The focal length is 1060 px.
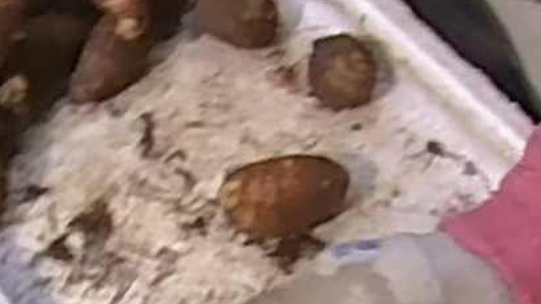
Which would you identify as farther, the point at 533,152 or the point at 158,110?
the point at 158,110

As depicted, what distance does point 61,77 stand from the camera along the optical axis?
0.618 metres

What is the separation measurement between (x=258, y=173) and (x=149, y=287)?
84 mm

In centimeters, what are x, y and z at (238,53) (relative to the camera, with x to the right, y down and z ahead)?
(-1.9, -6.0, 64.6)

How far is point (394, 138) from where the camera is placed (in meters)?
0.620

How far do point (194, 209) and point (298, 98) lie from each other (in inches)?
3.68

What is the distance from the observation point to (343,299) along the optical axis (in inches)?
16.04

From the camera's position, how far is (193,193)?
0.600 meters

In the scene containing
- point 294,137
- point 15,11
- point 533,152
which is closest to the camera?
point 533,152

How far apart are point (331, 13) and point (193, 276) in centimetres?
18.6

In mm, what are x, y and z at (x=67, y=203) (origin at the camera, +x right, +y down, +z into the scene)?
(-112, 29, 595)

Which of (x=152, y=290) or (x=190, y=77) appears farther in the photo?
(x=190, y=77)

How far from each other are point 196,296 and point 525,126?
0.205 m

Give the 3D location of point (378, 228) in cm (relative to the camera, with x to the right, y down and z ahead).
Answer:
(6.0, 4.3, 58.8)

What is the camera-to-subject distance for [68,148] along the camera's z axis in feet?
2.020

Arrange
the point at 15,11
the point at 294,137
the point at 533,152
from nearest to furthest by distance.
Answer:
the point at 533,152, the point at 15,11, the point at 294,137

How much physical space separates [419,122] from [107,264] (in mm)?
197

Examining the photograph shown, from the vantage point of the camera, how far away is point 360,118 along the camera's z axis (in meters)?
0.625

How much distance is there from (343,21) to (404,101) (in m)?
0.063

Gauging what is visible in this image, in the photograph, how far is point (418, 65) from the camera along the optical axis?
62.0 cm

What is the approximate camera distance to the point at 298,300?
1.362 ft

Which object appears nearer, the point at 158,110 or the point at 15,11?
the point at 15,11

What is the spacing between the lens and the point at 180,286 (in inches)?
22.47
